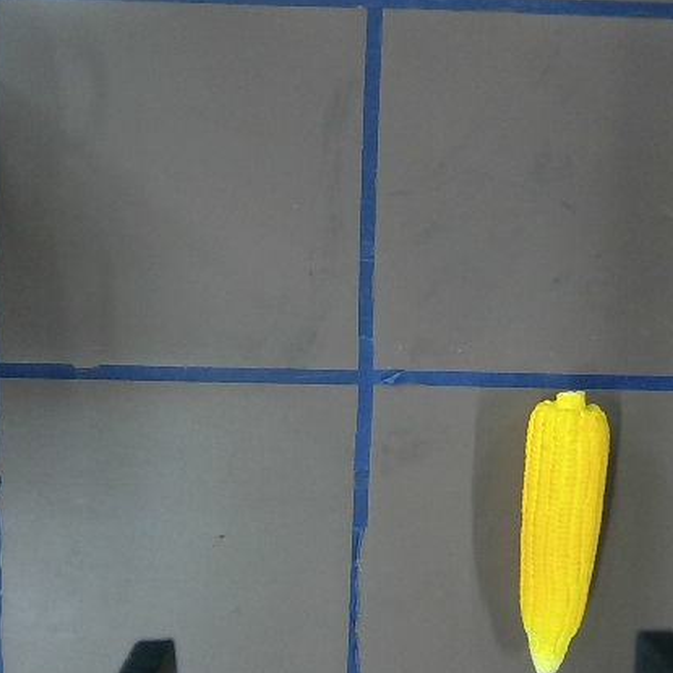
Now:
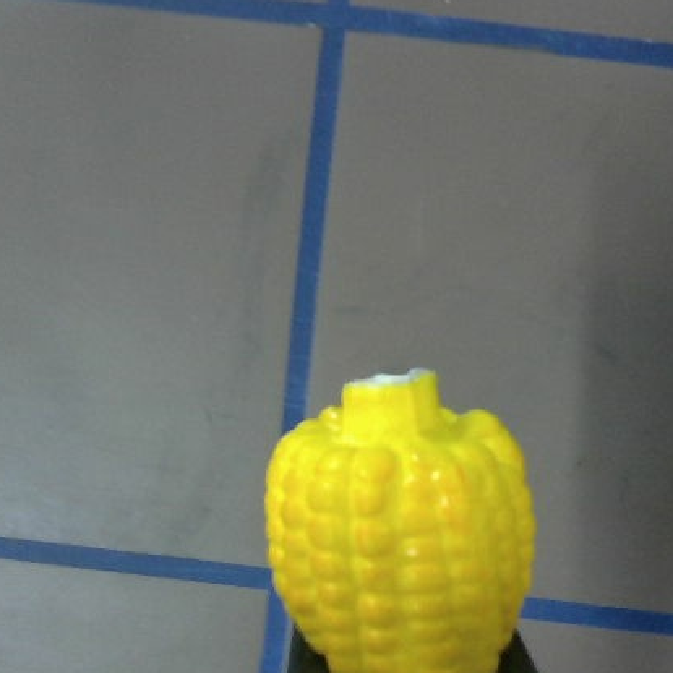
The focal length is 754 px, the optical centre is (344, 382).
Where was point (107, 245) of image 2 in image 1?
[234, 162]
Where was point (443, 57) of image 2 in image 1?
[446, 19]
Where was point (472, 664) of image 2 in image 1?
moved
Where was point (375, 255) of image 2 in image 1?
[411, 154]
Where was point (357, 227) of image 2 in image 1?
[398, 136]
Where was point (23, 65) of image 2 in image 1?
[168, 45]
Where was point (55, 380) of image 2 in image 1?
[205, 256]
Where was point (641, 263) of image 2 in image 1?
[585, 145]
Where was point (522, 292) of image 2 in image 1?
[510, 171]
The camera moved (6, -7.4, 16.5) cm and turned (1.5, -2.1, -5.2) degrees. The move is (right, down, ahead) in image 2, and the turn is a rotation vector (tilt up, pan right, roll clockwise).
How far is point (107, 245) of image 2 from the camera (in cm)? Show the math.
Same point in image 1: (234, 162)
Lens distortion: small
Corrected for the turn = (234, 162) rotated by (-1.5, 2.1, 5.2) degrees = (282, 176)
Disparity in x = 282 - 107 = 175 px
Pixels from centre = 282 - 344 = -62 px
Depth = (focal length * move right - pixels from centre * move ahead) / disparity = (754 * 6 - (-62) * 16.5) / 175 = (4524 - (-1023)) / 175 = 5547 / 175 = 31.7 cm
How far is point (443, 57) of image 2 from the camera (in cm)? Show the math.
Same point in image 1: (446, 19)
Lens distortion: small
Corrected for the turn = (446, 19) rotated by (-1.5, 2.1, 5.2) degrees = (504, 53)
Disparity in x = 504 - 443 = 61 px
Pixels from centre = 504 - 344 = 160 px
Depth = (focal length * move right - pixels from centre * move ahead) / disparity = (754 * 6 - 160 * 16.5) / 61 = (4524 - 2640) / 61 = 1884 / 61 = 30.9 cm
